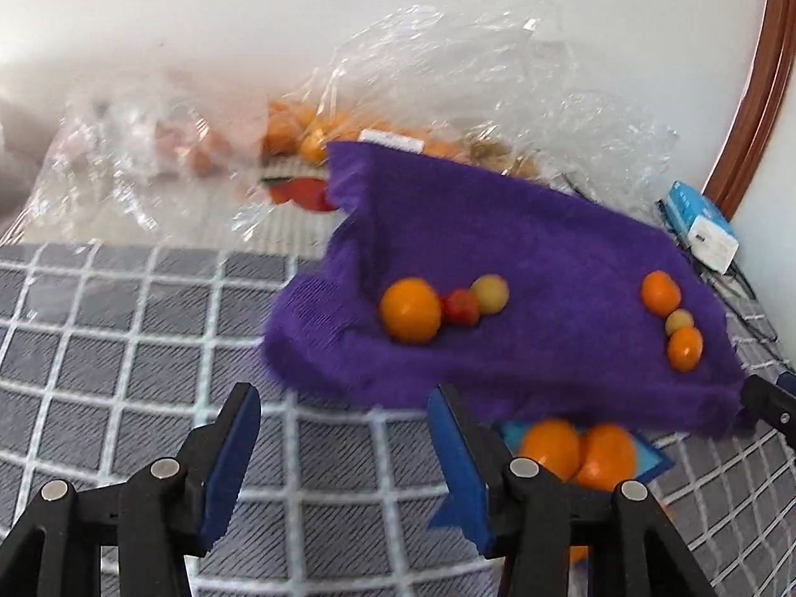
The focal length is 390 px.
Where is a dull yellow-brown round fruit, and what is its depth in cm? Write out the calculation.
Location: (490, 290)
Endpoints: (484, 275), (499, 311)
Span in pixels = √((499 - 484)² + (311 - 275)²) = 39 px
Actual span ≈ 2.3 cm
Depth = focal length · actual span / span in pixels = 390 · 2.3 / 39 = 23.0 cm
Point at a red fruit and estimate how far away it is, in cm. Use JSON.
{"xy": [462, 311], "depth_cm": 20.9}
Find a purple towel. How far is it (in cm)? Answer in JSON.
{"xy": [575, 345], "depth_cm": 22.2}
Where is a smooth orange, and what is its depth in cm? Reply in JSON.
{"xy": [550, 444], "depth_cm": 15.2}
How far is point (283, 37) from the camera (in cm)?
33.9
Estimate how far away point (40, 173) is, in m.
0.199
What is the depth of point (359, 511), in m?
0.145
